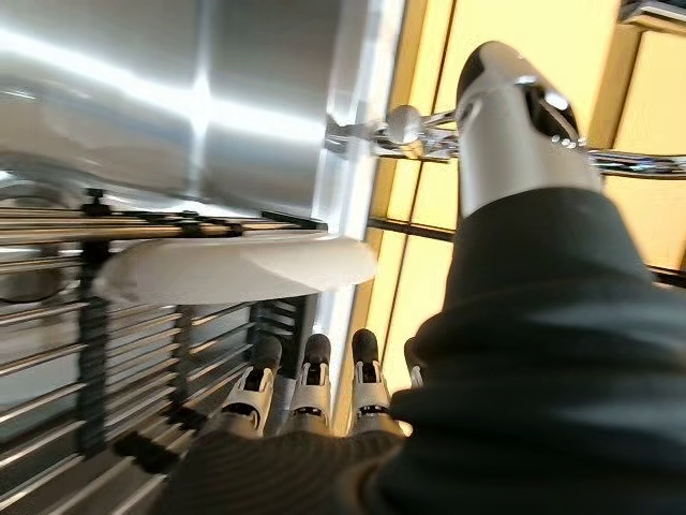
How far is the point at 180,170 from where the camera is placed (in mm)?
432

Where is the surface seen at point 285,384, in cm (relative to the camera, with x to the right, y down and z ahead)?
(-6.6, 16.1, 42.6)

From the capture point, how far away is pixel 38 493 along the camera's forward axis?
22.4 cm

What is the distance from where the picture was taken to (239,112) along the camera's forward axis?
1.303 ft

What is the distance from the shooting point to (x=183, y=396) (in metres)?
0.348

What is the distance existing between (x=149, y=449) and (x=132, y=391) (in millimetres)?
53

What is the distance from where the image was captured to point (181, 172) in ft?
1.425

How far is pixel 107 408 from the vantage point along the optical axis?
282 mm

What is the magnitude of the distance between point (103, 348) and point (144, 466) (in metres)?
0.103

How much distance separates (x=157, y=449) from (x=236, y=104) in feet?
1.221

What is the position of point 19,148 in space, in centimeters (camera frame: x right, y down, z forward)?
(-29.8, -10.6, 30.6)

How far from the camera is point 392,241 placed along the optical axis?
0.488 m

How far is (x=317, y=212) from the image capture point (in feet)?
1.311

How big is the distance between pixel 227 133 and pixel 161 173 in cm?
10.2
